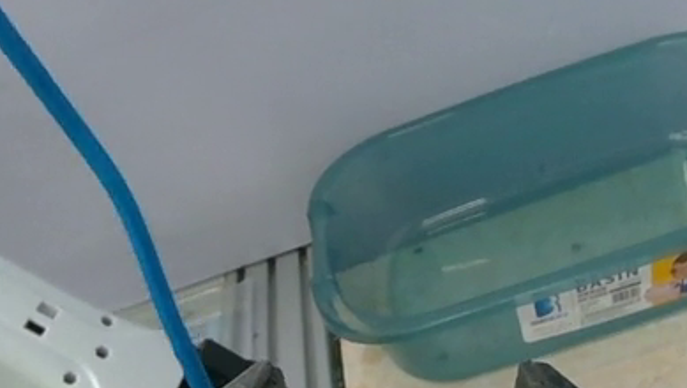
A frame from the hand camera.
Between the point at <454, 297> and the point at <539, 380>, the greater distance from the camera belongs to the point at <454, 297>.
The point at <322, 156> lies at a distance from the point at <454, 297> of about 17 cm.
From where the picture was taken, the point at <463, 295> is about 57 cm away.
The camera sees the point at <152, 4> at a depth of 59 cm.
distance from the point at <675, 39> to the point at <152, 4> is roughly 40 cm
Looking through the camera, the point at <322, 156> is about 66 cm away.
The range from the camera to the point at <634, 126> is 62 cm.
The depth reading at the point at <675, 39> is 60 cm.
